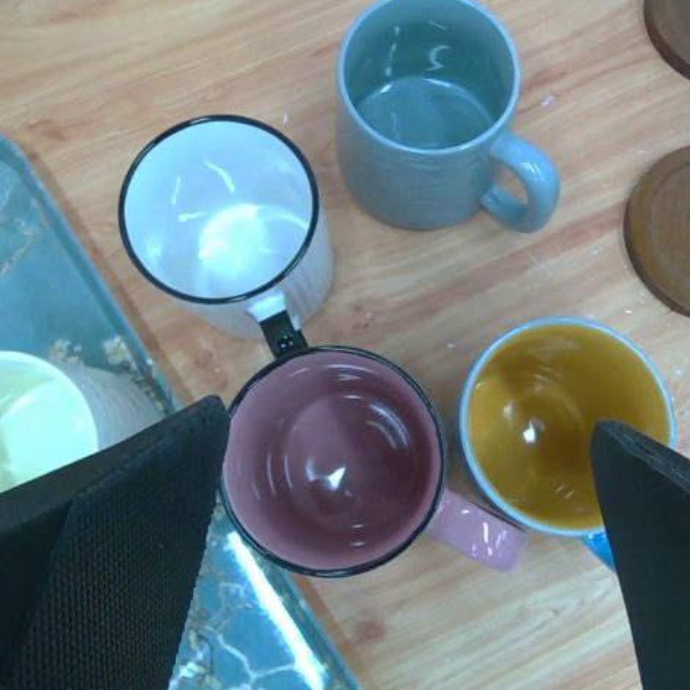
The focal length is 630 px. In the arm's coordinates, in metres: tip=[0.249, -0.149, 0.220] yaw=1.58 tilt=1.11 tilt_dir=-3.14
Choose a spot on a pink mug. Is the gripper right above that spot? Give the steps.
Pink mug: pixel (336, 492)
Spot straight below the gripper: (404, 463)
Gap right in the picture ~ -0.036 m
Gap up in the picture ~ -0.016 m
Picture right, in the arm's axes = (cos(yaw), sin(yaw)) = (cos(1.58), sin(1.58)) = (-0.009, 1.000)
Picture up, in the arm's axes = (-sin(yaw), cos(yaw)) = (-1.000, -0.009)
Move = gap right * picture right + gap up * picture up = -0.036 * (-0.009, 1.000) + (-0.016) * (-1.000, -0.009) = (0.016, -0.036) m
New position = tip + move = (0.249, -0.149) + (0.016, -0.036) = (0.265, -0.185) m
Length of the move = sqrt(0.016**2 + (-0.036)**2) = 0.039 m
Lined up (within 0.02 m)? 0.039 >= 0.02, so no
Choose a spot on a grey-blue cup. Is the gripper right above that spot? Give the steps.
Grey-blue cup: pixel (427, 59)
Spot straight below the gripper: (404, 463)
Gap right in the picture ~ 0.008 m
Gap up in the picture ~ 0.230 m
Picture right, in the arm's axes = (cos(yaw), sin(yaw)) = (cos(1.58), sin(1.58)) = (-0.009, 1.000)
Picture up, in the arm's axes = (-sin(yaw), cos(yaw)) = (-1.000, -0.009)
Move = gap right * picture right + gap up * picture up = 0.008 * (-0.009, 1.000) + 0.230 * (-1.000, -0.009) = (-0.230, 0.006) m
New position = tip + move = (0.249, -0.149) + (-0.230, 0.006) = (0.019, -0.143) m
Length of the move = sqrt((-0.230)**2 + 0.006**2) = 0.230 m
Lined up (within 0.02 m)? 0.230 >= 0.02, so no
